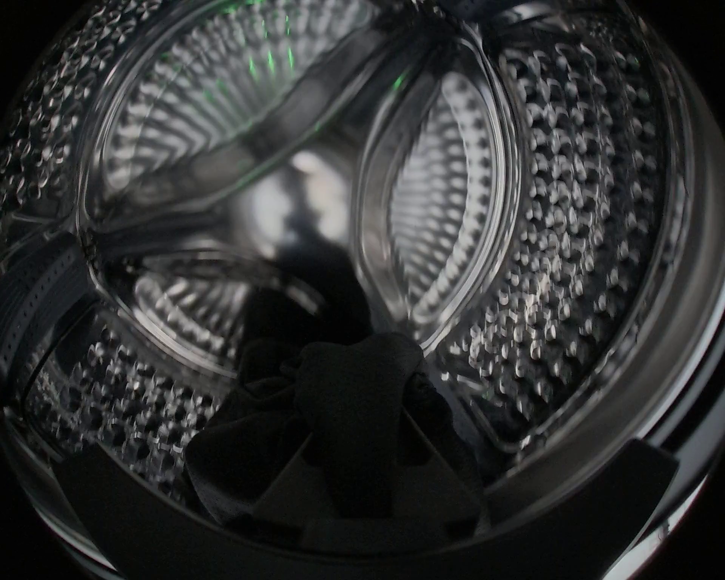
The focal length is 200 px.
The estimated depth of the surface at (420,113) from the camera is 115 millimetres.
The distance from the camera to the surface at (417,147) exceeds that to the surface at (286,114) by 40 millimetres.
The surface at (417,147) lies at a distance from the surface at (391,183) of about 40 millimetres.
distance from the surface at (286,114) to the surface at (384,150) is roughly 71 millimetres
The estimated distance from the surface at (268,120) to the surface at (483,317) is 307 millimetres.
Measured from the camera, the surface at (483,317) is 242 millimetres away.
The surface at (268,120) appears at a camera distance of 91 millimetres.
